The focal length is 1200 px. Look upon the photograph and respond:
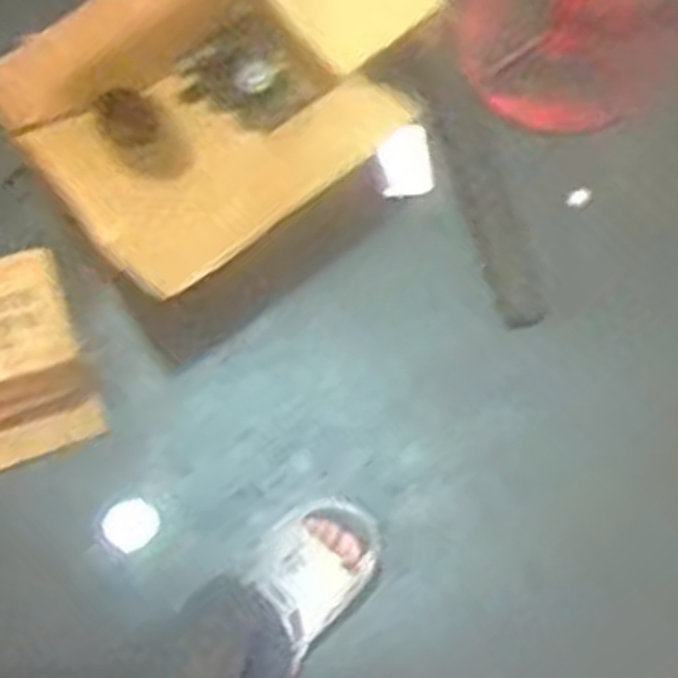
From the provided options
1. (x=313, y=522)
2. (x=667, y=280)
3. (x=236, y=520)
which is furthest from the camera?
(x=667, y=280)

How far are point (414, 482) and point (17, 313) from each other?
0.567 metres

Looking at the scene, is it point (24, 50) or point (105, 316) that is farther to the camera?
point (105, 316)

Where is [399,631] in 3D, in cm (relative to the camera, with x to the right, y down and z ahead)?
(8.1, 39.2, 160.0)

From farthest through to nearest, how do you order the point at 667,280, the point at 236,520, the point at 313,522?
the point at 667,280 > the point at 236,520 > the point at 313,522

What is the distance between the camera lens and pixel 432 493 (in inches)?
63.73

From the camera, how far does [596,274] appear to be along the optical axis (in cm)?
173.0

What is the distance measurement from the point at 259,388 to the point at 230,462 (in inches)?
4.42

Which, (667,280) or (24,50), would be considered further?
(667,280)

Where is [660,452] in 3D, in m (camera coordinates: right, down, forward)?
(0.448, 0.159, 1.682)

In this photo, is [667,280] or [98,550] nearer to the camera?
[98,550]

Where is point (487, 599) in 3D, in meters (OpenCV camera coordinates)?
(0.200, 0.350, 1.604)

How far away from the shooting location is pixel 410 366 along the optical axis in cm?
164.6

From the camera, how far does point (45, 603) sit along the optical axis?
1.572 meters

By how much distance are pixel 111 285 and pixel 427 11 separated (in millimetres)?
580

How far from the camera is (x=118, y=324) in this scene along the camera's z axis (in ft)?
5.484

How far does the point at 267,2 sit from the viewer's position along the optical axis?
1.676 m

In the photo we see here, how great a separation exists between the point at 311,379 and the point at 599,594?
19.08 inches

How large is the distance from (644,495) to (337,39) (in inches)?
29.66

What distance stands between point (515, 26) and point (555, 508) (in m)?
0.676

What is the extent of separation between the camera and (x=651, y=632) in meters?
1.585

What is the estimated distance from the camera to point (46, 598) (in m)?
1.574

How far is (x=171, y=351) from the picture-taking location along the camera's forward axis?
167.6cm
